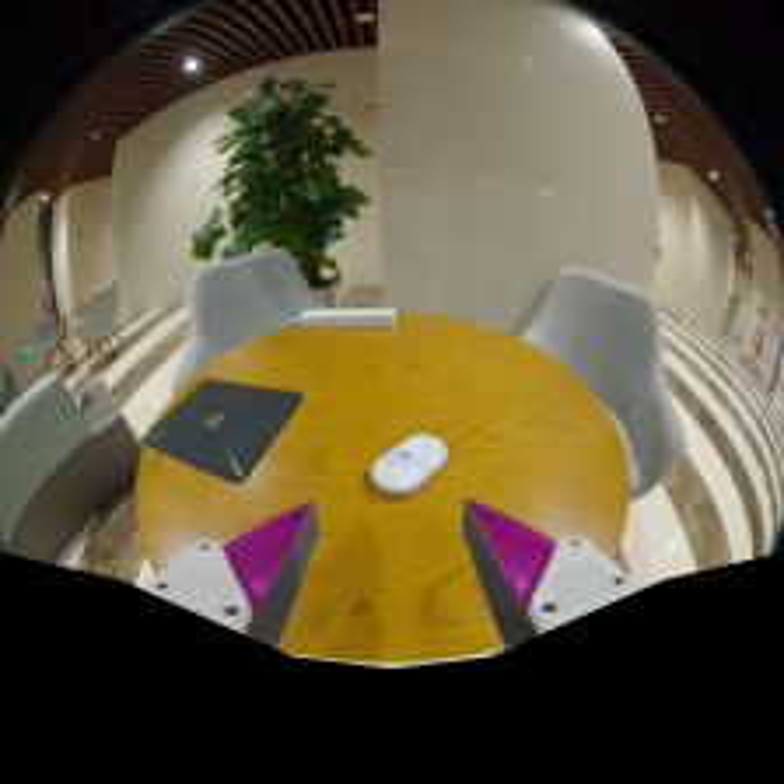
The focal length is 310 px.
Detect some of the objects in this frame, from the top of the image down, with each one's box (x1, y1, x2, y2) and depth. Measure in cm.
green potted plant: [192, 77, 371, 287], 125.4 cm
gray chair: [172, 248, 326, 392], 114.5 cm
gray chair: [522, 266, 686, 497], 97.6 cm
white rectangular box: [301, 308, 396, 329], 72.9 cm
black mouse pad: [144, 378, 304, 483], 42.6 cm
white computer mouse: [371, 434, 448, 494], 35.6 cm

